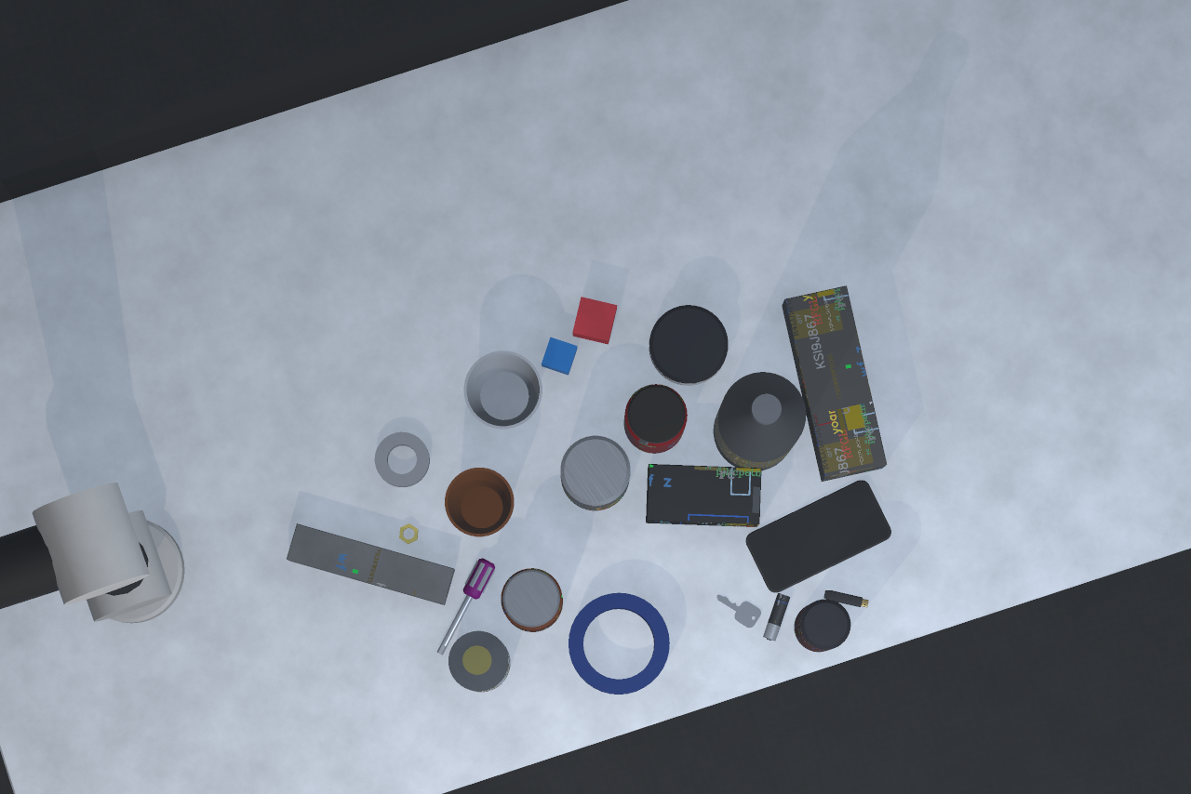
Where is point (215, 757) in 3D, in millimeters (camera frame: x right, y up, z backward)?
(-408, -387, -4433)

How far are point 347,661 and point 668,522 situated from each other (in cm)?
37.7

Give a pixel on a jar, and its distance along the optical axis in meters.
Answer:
(531, 600), 4.322 meters

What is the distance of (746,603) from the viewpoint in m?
4.445

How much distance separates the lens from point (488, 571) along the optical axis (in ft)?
14.532

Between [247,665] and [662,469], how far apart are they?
496 millimetres

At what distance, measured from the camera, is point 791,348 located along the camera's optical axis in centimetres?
446.9

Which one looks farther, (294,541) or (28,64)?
(28,64)

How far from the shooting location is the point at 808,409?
441.8 cm

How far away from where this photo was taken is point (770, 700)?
5.326m

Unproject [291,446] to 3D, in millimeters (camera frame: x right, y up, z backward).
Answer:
(-328, -54, -4460)

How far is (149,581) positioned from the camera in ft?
14.038

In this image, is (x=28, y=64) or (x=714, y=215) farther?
(x=28, y=64)

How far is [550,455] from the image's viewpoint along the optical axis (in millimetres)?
4460

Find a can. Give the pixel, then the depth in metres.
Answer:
(688, 345), 4.435 metres

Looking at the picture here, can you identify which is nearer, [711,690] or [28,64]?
[711,690]

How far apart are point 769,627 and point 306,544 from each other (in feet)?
1.654

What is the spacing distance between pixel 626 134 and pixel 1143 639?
1.236 m

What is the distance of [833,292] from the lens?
440.5 cm
